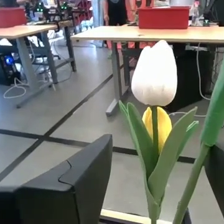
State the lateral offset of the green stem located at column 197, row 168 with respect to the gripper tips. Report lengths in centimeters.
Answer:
Right by 1.8 cm
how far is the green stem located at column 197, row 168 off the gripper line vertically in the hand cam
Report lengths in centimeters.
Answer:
Down by 1.1 cm
